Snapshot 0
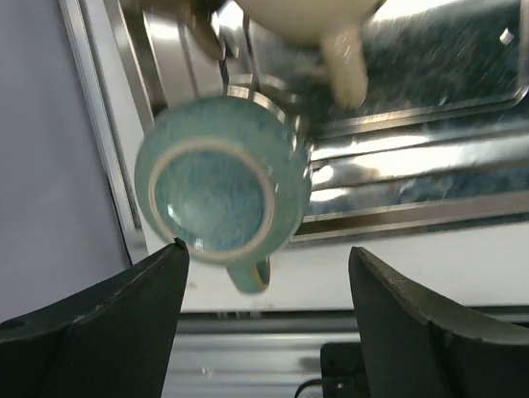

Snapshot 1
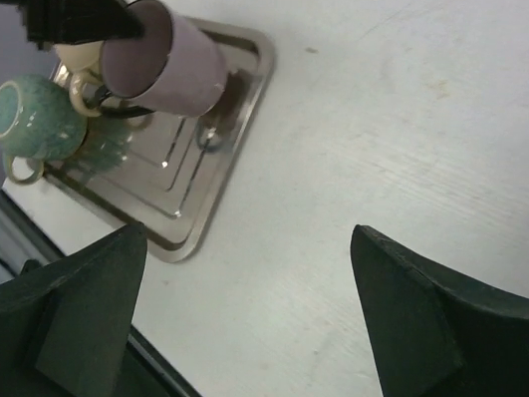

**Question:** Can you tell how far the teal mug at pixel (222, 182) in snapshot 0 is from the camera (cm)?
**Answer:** ~20.2 centimeters.

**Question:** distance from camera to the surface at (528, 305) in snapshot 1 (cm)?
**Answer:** ~7.6 centimeters.

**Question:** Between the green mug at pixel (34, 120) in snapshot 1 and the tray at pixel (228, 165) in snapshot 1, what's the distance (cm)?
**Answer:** ~24.7 centimeters.

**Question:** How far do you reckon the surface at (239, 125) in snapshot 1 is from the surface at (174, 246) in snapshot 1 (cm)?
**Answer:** ~14.6 centimeters.

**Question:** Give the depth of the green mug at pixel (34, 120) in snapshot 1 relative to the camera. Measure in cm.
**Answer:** ~44.8 centimeters.

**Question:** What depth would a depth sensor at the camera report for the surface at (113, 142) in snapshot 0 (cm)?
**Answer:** ~30.5 centimeters.

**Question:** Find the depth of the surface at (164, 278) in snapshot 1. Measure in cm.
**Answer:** ~42.2 centimeters.

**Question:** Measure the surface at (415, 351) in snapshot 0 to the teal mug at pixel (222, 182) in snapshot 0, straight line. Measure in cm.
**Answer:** ~14.5 centimeters.

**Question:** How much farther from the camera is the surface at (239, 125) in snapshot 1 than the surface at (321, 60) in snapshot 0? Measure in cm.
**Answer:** 14.2 centimeters.

